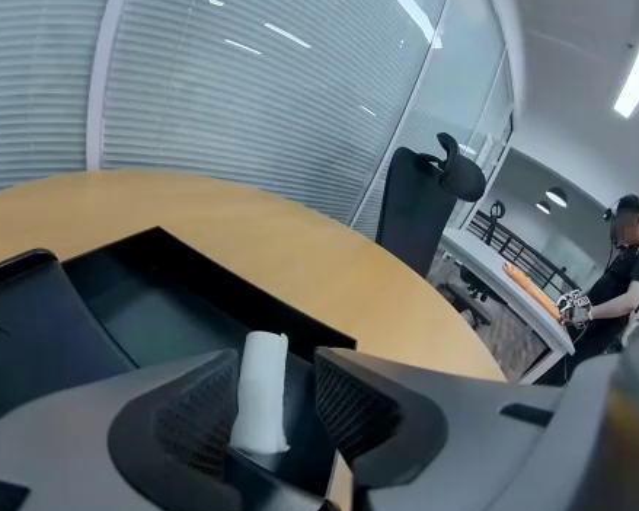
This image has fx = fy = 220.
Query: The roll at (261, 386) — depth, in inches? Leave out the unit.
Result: 4.8
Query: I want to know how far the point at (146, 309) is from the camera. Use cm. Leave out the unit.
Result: 16.9
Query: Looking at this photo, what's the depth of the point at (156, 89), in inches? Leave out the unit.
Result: 13.2
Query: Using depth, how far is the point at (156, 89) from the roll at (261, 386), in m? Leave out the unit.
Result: 0.605
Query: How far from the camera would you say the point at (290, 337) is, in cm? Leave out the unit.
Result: 20.5
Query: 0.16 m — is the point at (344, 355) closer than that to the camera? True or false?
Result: True
